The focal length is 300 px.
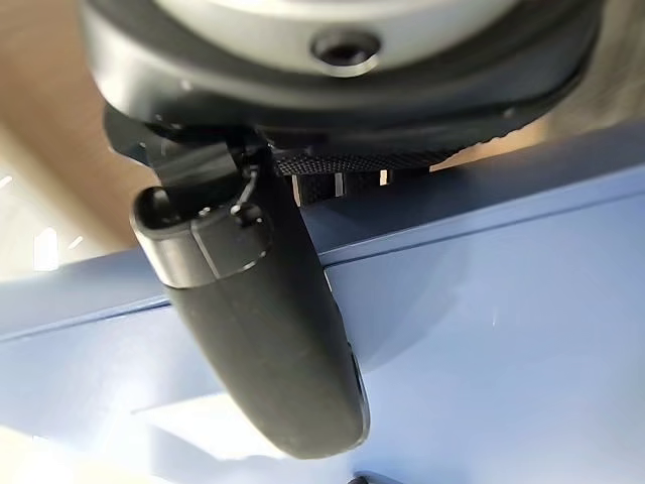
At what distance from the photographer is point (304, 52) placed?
0.045 m

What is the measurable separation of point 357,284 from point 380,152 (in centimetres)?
3.9

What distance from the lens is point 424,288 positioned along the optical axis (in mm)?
91

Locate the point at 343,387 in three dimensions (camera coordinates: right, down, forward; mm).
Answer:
(6, 37, 84)

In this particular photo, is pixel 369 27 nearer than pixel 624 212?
Yes

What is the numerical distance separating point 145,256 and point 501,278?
117 mm

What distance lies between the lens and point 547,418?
0.132m

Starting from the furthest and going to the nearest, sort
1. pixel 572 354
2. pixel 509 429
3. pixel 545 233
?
pixel 509 429, pixel 572 354, pixel 545 233

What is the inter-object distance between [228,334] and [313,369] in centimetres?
2.3

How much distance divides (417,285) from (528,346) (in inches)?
1.97

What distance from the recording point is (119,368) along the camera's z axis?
0.386ft

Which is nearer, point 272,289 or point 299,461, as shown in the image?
point 272,289

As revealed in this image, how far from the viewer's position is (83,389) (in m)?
0.127

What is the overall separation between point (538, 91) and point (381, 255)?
47 mm

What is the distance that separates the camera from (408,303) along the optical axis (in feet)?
0.309

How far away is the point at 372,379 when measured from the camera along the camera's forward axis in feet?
0.381

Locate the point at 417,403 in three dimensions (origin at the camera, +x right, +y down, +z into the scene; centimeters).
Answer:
(4.0, 6.3, 12.7)

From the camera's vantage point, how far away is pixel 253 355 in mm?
73

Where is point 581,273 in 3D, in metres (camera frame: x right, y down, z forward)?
(0.074, 0.006, 0.087)

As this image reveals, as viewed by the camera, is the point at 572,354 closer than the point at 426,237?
No

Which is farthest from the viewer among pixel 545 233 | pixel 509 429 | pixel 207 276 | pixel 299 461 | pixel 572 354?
pixel 299 461

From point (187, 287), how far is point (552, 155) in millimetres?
100

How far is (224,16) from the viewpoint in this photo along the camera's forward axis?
42 millimetres
